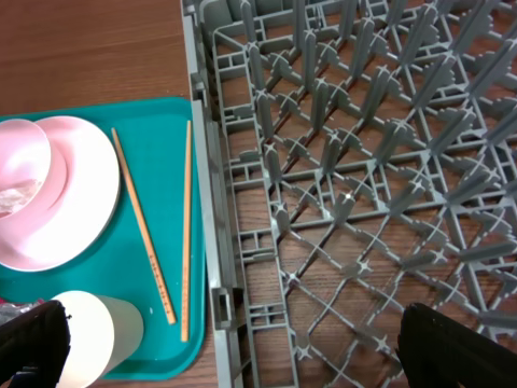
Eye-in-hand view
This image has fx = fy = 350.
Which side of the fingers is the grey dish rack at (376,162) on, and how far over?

Estimate: 140 mm right.

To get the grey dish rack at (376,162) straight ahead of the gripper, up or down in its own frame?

It's down in the gripper's frame.

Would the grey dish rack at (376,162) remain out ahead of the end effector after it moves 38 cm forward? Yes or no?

No.

